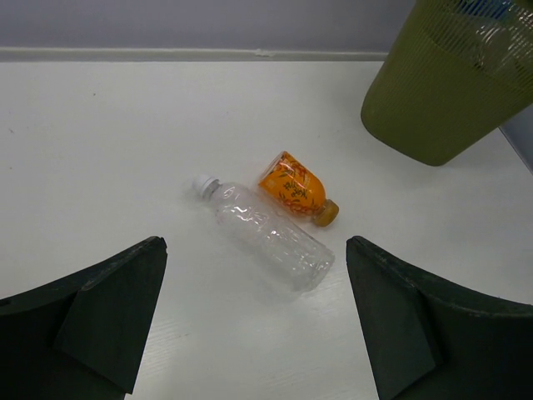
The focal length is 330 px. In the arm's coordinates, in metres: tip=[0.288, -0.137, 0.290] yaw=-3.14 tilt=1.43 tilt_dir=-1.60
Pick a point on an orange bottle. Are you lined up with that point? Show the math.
Orange bottle: at (287, 182)
Going straight down, the gripper lands at: (209, 337)
Error right in the image ≈ 0.082 m
Error up in the image ≈ 0.189 m
Image right, in the arm's axes = (cos(yaw), sin(yaw)) = (cos(-3.14), sin(-3.14)) = (-1.000, -0.002)
Image up, in the arm's axes = (-sin(yaw), cos(yaw)) = (0.002, -1.000)
Move = error right × image right + error up × image up = 0.082 × (-1.000, -0.002) + 0.189 × (0.002, -1.000) = (-0.082, -0.189) m
New position = tip + move = (0.288, -0.137) + (-0.082, -0.189) = (0.206, -0.326) m
Length of the move = √((-0.082)² + (-0.189)²) = 0.206 m
Lined up (within 0.02 m)? 0.206 ≥ 0.02, so no
